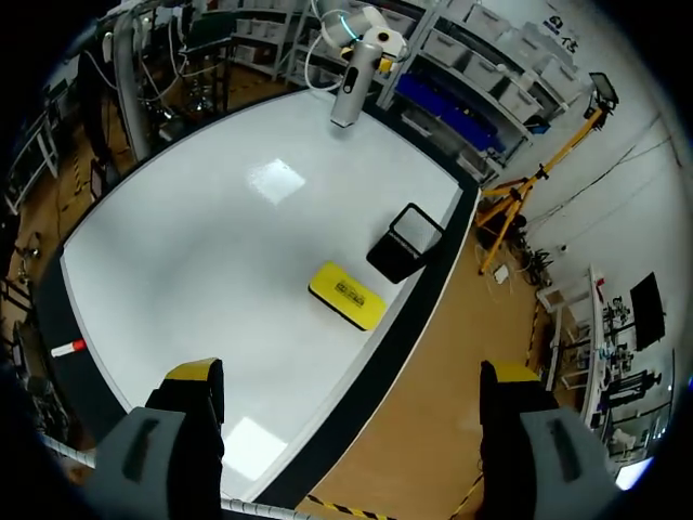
Give your best guess for how wide the yellow eraser at pixel <342, 293> is. About 5.3 centimetres.
Okay, and how long is the yellow eraser at pixel <342, 293>? About 11.1 centimetres.
